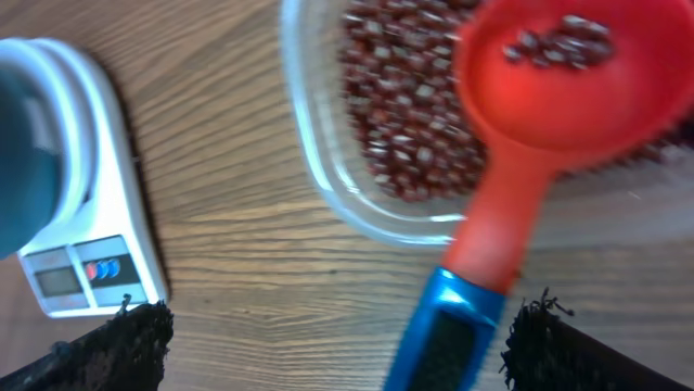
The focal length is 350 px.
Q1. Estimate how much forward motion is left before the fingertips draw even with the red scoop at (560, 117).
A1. Approx. 52mm

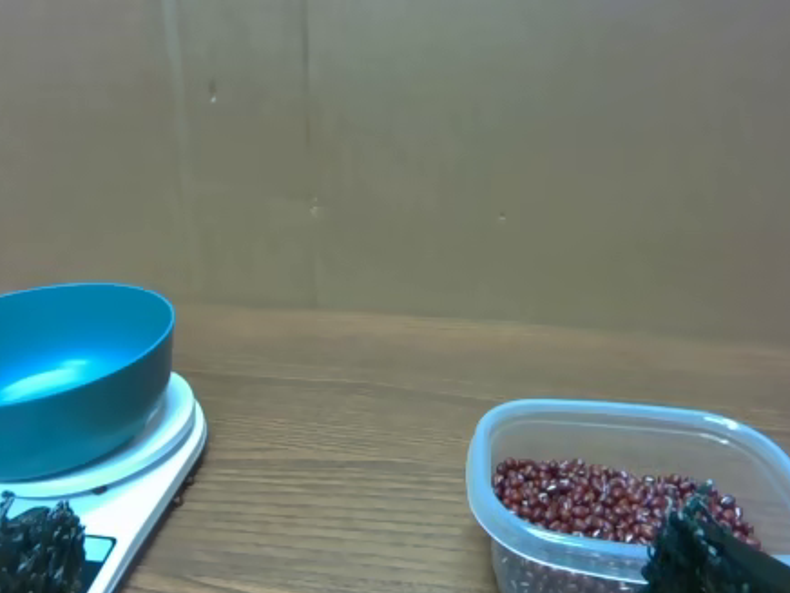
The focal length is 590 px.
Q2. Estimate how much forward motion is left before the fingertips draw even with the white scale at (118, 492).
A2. Approx. 201mm

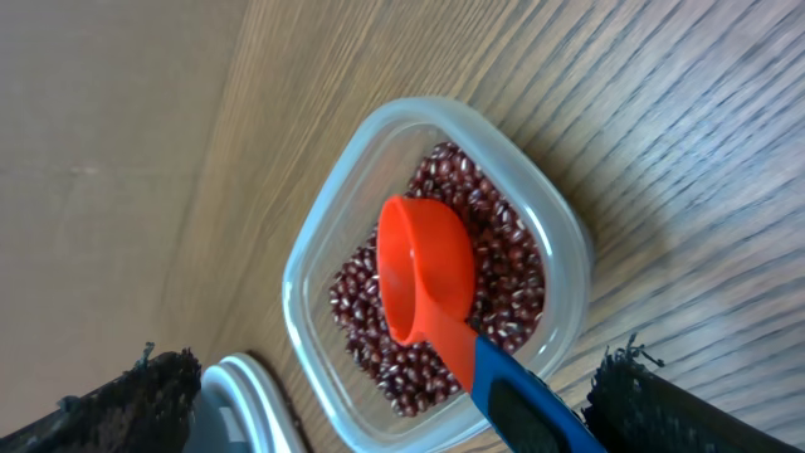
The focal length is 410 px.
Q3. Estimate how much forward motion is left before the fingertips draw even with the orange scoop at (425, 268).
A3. Approx. 75mm

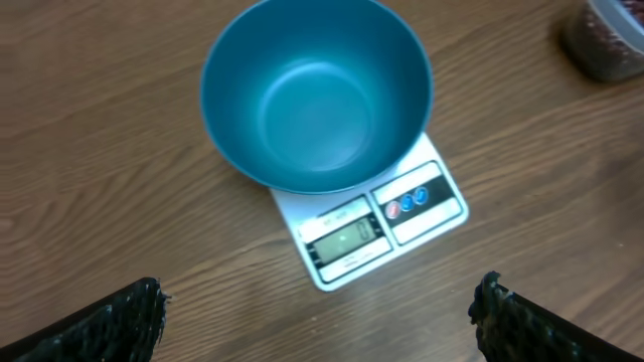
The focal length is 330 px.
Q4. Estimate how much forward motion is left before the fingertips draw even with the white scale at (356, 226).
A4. Approx. 171mm

